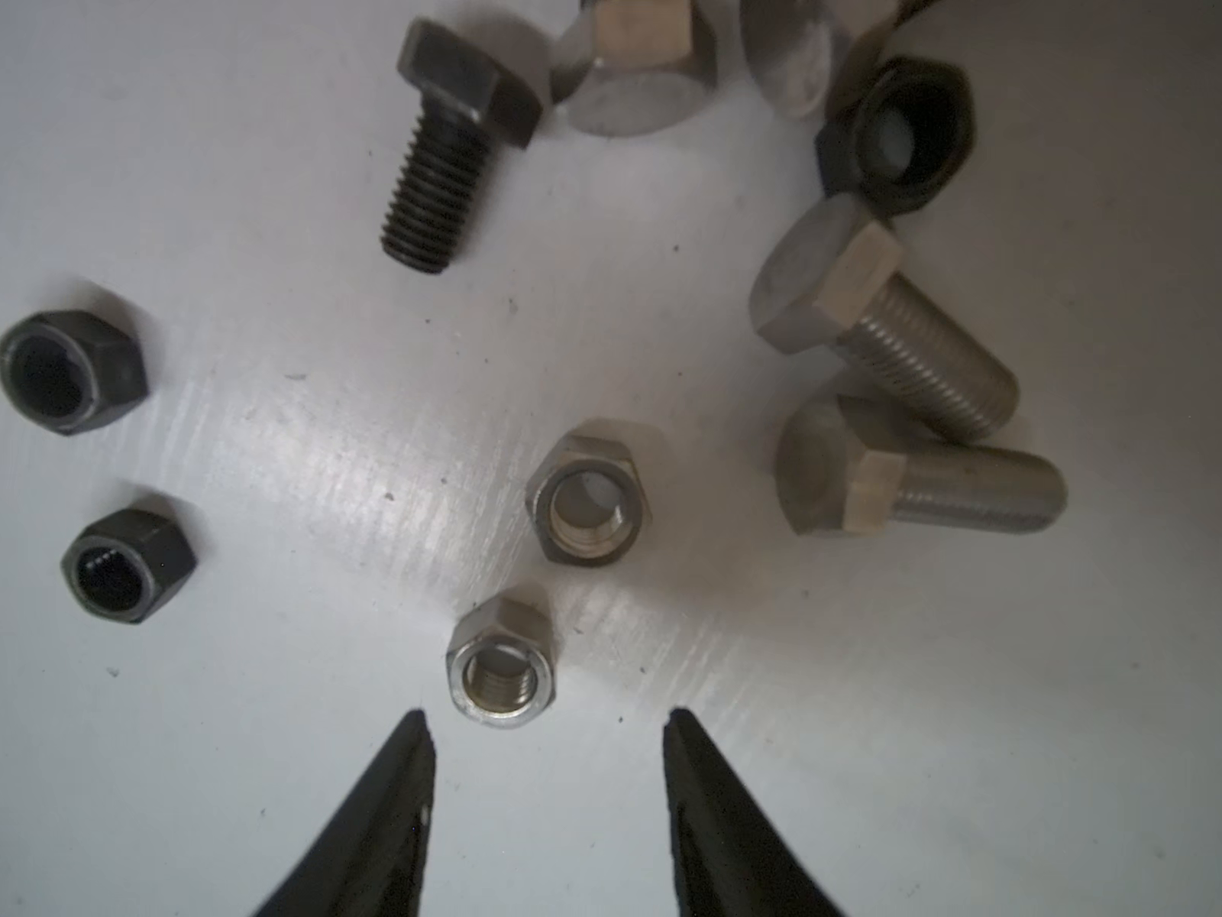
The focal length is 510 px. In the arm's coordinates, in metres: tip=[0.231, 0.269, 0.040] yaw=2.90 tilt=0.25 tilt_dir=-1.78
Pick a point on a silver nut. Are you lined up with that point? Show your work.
Silver nut: pixel (501, 671)
Going straight down, the gripper lands at: (540, 676)
Gap right in the picture ≈ -0.009 m
Gap up in the picture ≈ -0.003 m
Picture right, in the arm's axes = (cos(yaw), sin(yaw)) = (cos(2.90), sin(2.90)) = (-0.971, 0.239)
Picture up, in the arm's axes = (-sin(yaw), cos(yaw)) = (-0.239, -0.971)
Move = gap right × picture right + gap up × picture up = -0.009 × (-0.971, 0.239) + (-0.003) × (-0.239, -0.971) = (0.009, 0.001) m
Goal = tip + move = (0.231, 0.269) + (0.009, 0.001) = (0.240, 0.270) m
Length of the move = √(0.009² + 0.001²) = 0.009 m
Lined up (within 0.02 m)? 0.009 < 0.02, so yes
